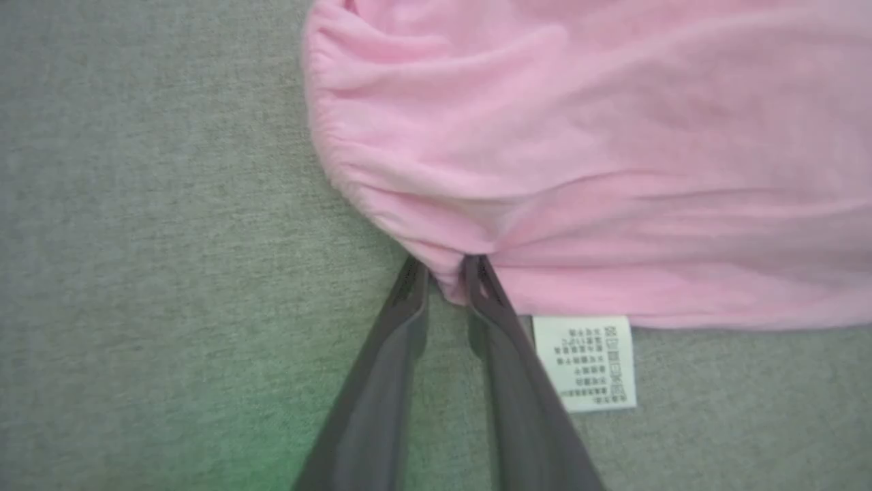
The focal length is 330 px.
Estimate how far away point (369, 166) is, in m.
0.089
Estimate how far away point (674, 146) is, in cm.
10.6
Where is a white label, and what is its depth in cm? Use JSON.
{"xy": [586, 361], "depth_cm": 9.4}
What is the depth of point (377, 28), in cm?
10.5
